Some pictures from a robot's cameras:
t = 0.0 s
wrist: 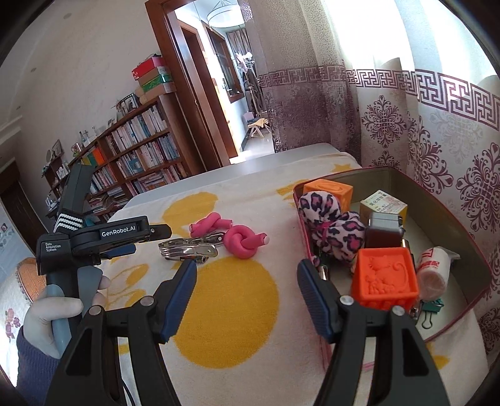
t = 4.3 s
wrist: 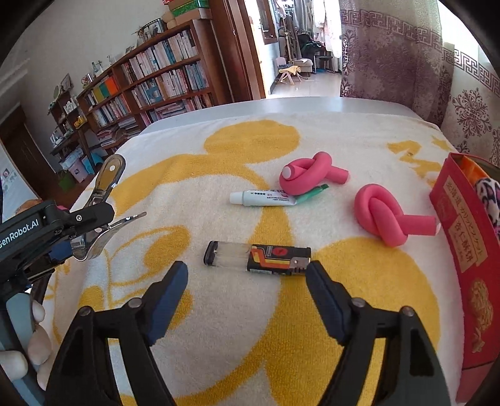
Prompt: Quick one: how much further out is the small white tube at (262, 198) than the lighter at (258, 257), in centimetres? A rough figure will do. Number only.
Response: 4

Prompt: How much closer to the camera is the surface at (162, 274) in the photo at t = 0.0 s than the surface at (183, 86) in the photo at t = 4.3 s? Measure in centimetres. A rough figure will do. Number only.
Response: 81

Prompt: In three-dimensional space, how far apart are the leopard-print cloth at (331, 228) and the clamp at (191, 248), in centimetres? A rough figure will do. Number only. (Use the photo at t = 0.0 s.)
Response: 19

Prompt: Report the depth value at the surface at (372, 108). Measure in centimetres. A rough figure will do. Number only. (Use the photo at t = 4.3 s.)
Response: 31

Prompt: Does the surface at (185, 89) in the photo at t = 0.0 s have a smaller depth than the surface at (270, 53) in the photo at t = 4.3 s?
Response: Yes.

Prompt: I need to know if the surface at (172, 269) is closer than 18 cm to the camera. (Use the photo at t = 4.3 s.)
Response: Yes.

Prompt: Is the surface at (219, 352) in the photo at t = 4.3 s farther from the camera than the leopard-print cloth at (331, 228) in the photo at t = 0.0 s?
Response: No.

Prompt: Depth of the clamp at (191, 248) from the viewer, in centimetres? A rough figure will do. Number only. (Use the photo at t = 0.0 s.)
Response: 27

